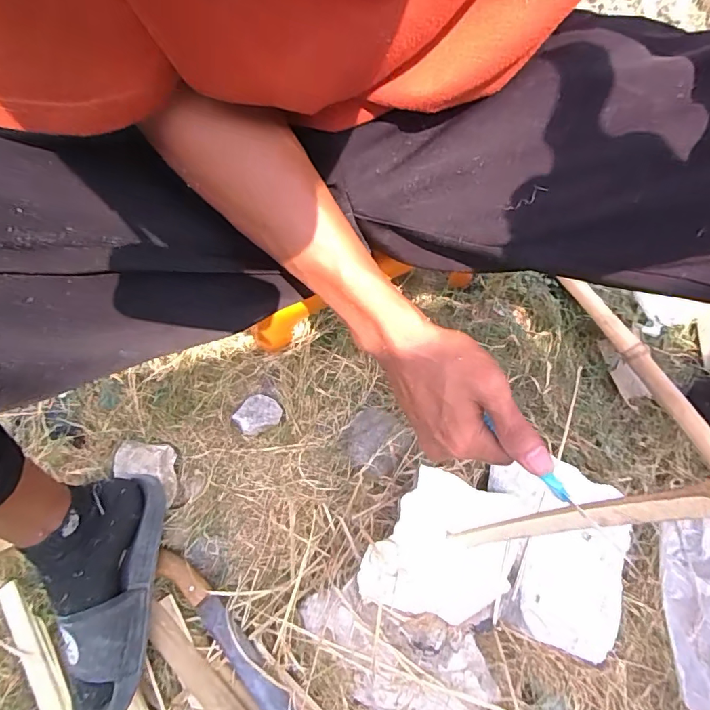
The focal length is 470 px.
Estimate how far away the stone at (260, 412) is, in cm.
63.0
